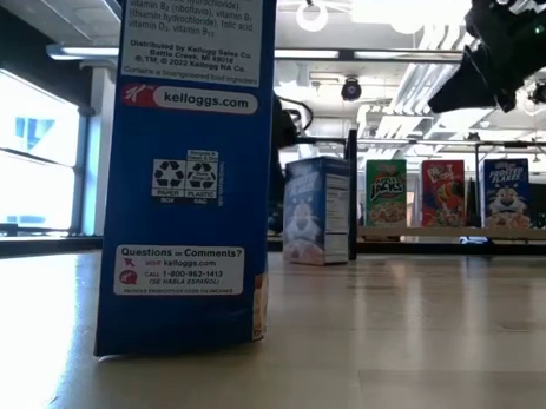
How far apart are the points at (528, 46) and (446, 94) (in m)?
0.098
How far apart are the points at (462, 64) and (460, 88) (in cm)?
2.8
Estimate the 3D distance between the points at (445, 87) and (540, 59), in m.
0.104
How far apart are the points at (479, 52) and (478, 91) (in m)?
0.042
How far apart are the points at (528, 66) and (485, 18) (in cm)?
9.2
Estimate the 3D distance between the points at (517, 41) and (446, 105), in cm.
10.2
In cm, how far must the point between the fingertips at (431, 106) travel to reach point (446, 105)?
1.9
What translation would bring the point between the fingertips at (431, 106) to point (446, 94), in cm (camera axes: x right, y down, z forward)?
1.3, -0.9, -2.3
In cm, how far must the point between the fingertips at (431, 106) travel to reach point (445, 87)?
3.0
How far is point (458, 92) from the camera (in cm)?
45.6
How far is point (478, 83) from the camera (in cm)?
44.0
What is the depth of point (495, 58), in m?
0.374
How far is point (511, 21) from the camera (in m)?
0.429
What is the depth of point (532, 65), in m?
0.430
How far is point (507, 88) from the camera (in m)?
0.501
